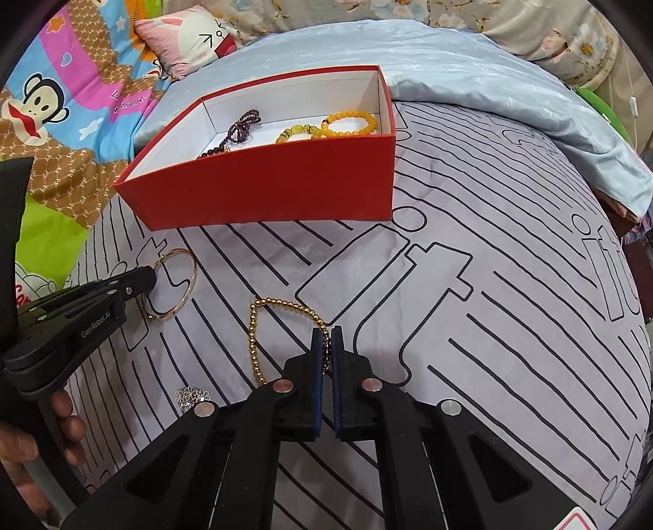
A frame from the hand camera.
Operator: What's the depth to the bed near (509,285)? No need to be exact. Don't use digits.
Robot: One hundred twenty-nine millimetres
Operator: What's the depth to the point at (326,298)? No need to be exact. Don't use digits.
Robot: One hundred forty-five millimetres
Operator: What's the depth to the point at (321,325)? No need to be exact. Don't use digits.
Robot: One hundred thirty-six millimetres
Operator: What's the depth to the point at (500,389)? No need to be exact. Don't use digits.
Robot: One hundred two millimetres
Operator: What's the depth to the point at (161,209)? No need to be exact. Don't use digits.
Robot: One hundred seventy-six millimetres
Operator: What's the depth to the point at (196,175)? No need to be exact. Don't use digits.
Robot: One hundred forty-two millimetres
